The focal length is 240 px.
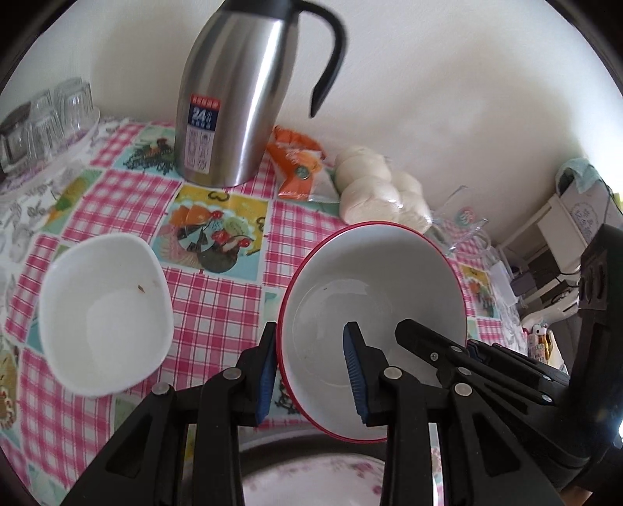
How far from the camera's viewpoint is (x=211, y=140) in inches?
8.48

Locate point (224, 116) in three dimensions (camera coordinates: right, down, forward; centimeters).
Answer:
(-8.7, -15.3, 19.5)

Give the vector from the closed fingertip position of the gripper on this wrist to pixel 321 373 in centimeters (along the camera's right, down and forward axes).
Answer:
(0.7, 3.1, 0.9)

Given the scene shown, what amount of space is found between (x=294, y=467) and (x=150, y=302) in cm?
17.5

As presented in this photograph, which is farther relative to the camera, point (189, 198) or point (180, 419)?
point (189, 198)

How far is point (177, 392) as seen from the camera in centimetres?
6.8

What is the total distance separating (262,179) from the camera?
31.3 cm

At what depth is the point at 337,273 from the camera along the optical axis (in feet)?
0.484

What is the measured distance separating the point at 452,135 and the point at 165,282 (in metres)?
0.515

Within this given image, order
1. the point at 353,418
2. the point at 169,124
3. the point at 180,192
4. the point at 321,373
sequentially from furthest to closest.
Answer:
the point at 169,124 > the point at 180,192 > the point at 321,373 > the point at 353,418

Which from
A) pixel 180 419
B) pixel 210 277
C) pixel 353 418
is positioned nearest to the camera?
pixel 180 419

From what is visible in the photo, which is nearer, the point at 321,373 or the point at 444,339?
the point at 444,339

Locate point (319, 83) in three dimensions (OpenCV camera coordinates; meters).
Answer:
(0.009, -0.187, 0.190)

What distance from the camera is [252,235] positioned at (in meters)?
0.258

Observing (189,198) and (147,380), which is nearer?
(147,380)

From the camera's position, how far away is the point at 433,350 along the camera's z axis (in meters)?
0.121

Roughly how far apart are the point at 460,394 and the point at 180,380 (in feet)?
0.626

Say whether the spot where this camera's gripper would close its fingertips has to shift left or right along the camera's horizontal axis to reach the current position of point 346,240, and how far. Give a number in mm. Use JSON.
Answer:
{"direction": "right", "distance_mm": 20}

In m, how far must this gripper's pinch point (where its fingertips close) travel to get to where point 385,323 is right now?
0.059

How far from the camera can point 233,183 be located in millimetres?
280

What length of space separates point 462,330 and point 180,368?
210 millimetres

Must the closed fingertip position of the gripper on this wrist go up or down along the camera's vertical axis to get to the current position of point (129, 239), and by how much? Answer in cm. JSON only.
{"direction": "up", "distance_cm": 5.5}

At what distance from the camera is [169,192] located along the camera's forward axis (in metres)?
0.242

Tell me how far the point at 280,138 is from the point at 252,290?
22.4 centimetres

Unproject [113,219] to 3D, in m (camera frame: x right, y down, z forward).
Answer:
(-0.217, -0.053, 0.192)

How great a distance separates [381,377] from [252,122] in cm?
26.0

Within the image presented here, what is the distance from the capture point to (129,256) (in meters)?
0.143
